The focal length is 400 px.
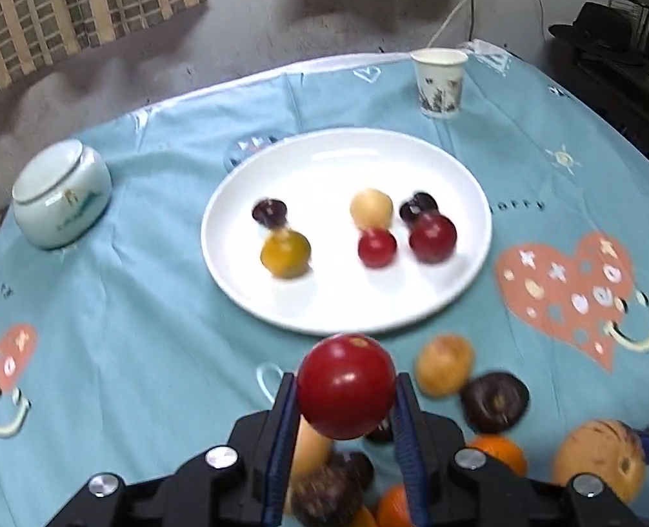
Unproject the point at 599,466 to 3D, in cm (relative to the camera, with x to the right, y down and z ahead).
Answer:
(9.9, 7.3, 10.4)

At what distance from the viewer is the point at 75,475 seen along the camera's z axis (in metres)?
0.232

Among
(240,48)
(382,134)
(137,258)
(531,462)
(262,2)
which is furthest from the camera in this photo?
(240,48)

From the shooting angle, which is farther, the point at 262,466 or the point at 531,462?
the point at 531,462

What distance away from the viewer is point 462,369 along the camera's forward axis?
0.238 m

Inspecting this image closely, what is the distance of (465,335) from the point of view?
0.935ft

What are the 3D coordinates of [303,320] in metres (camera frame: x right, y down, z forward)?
(-0.016, 0.043, 0.298)

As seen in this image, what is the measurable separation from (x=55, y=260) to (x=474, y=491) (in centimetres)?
47.7

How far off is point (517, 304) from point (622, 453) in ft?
0.658

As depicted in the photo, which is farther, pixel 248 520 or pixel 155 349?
pixel 155 349

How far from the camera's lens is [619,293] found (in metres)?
0.286

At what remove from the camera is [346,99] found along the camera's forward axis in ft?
1.708

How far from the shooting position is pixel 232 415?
0.865 feet

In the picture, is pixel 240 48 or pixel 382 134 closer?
pixel 382 134

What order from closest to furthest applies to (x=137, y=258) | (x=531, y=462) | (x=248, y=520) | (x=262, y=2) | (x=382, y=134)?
(x=248, y=520) → (x=531, y=462) → (x=137, y=258) → (x=382, y=134) → (x=262, y=2)

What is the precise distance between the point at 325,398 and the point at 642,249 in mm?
385

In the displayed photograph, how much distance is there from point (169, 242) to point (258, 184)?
108 mm

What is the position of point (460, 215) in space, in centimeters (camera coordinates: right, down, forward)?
(12.4, -4.5, 34.7)

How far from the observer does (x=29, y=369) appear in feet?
0.966

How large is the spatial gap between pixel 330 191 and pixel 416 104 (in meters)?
0.214

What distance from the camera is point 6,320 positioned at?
32.9 centimetres

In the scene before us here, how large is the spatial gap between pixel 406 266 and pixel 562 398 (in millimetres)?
167

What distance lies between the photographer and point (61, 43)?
68.5 cm
